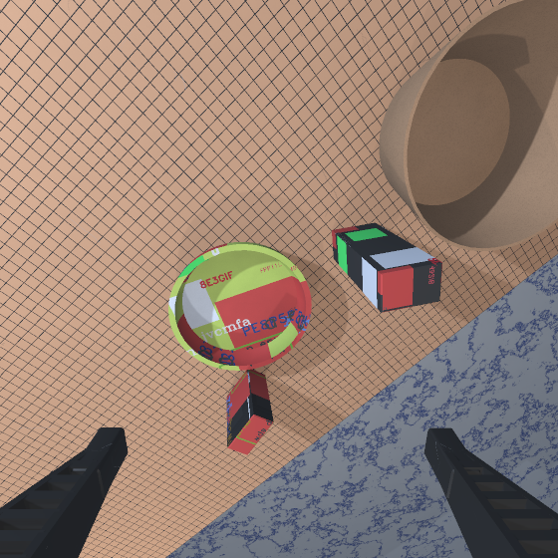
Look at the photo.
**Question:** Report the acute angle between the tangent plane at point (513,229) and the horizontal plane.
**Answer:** Roughly 77 deg.

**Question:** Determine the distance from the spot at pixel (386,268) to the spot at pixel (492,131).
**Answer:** Roughly 16.7 centimetres.

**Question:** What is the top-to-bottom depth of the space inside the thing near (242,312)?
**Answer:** Roughly 1.7 centimetres.

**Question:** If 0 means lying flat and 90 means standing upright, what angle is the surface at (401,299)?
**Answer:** Roughly 0 deg.

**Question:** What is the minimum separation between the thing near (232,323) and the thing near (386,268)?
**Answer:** Roughly 3.0 centimetres.

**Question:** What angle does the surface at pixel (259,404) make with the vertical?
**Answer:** Roughly 0 deg.

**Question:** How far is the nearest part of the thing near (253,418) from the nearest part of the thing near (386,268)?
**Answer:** Roughly 13.1 centimetres.

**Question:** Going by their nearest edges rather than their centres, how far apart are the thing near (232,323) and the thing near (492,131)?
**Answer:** Roughly 9.2 centimetres.

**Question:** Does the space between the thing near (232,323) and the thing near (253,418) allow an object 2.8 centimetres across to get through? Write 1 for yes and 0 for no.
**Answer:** 0

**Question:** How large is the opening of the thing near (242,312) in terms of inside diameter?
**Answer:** Roughly 10.7 centimetres.

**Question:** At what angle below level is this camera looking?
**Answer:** Roughly 65 deg.

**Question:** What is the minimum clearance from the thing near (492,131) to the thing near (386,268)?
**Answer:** Roughly 1.3 centimetres.

